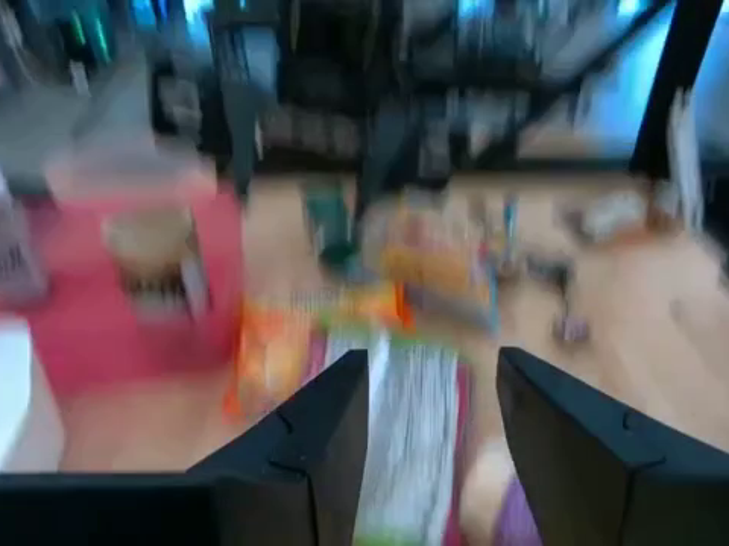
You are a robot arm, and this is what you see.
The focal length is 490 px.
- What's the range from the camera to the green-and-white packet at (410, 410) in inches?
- approx. 11.3 in
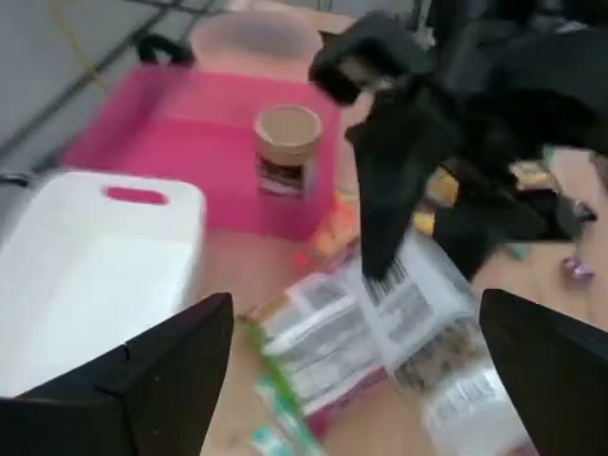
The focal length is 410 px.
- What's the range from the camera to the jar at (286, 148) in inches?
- approx. 13.8 in
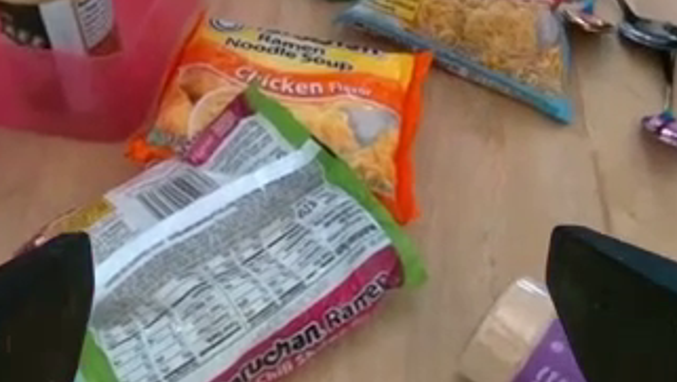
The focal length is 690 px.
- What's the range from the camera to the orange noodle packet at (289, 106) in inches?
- approx. 13.1 in
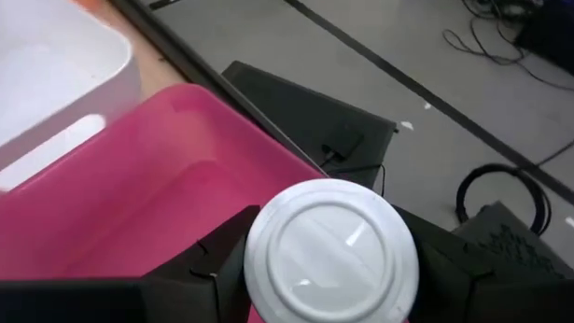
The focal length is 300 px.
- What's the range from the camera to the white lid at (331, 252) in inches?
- approx. 3.0 in
